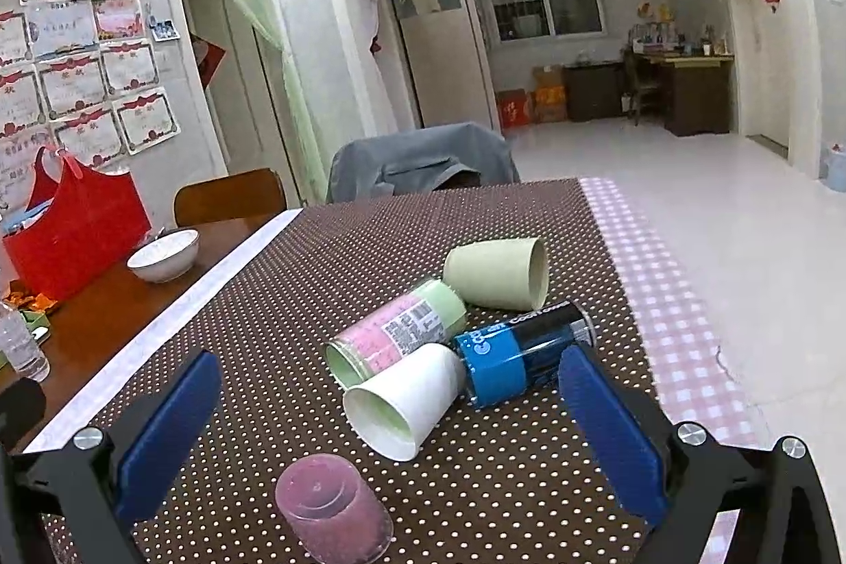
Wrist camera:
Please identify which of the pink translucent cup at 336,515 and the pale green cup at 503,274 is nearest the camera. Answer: pink translucent cup
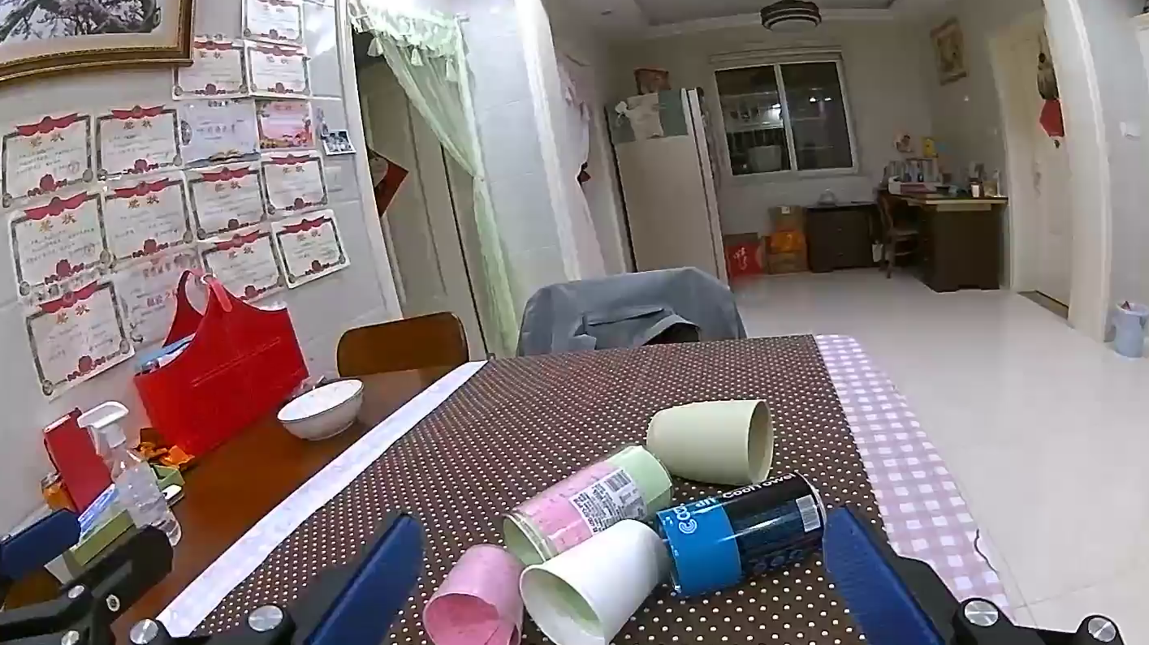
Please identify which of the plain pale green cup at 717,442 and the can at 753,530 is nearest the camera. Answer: can
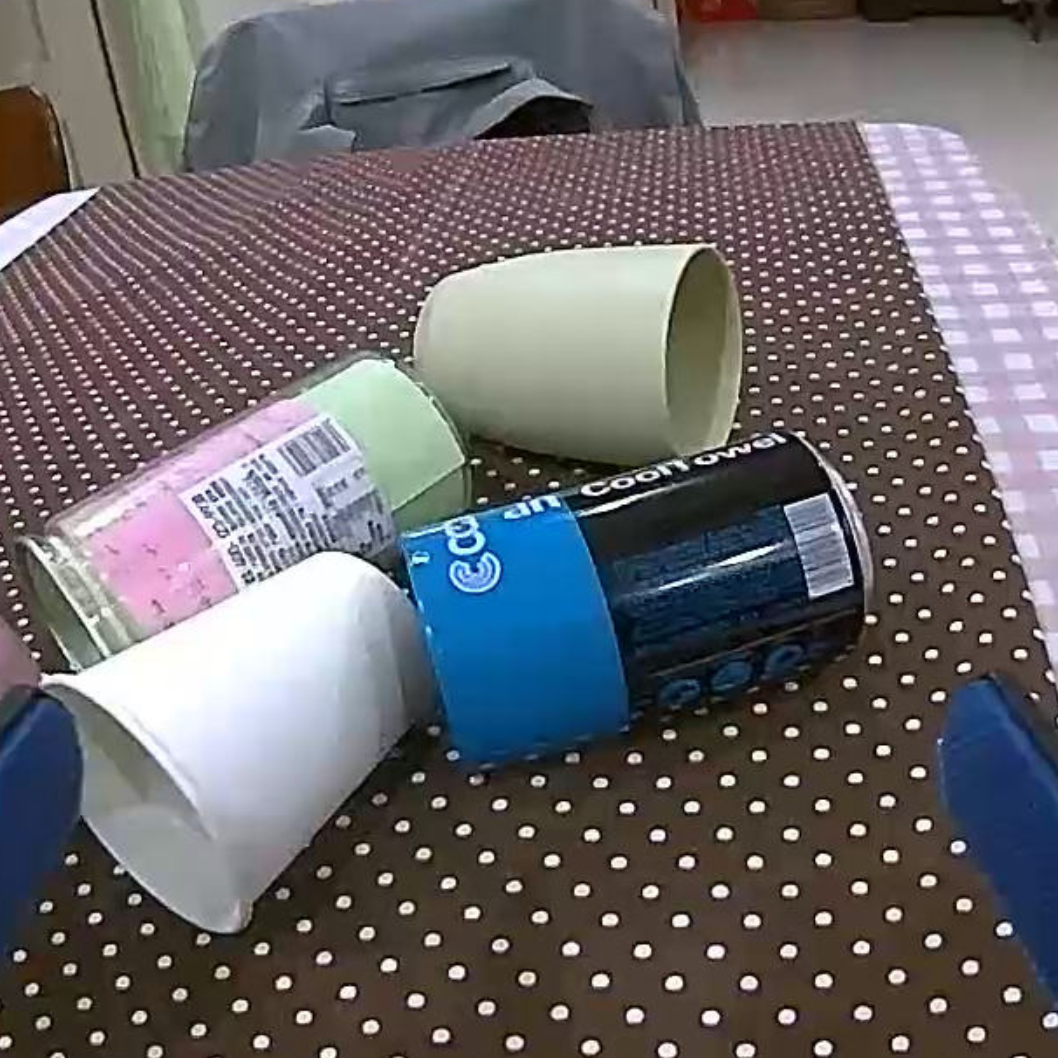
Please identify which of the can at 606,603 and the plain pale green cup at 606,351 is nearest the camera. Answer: can
